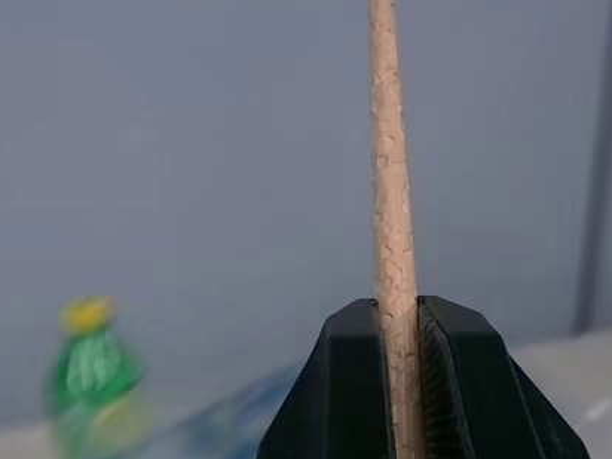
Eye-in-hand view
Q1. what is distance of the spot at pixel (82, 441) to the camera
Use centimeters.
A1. 38.3 centimeters

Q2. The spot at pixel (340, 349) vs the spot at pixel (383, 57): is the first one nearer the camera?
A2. Yes

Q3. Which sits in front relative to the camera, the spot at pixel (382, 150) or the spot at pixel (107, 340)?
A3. The spot at pixel (382, 150)

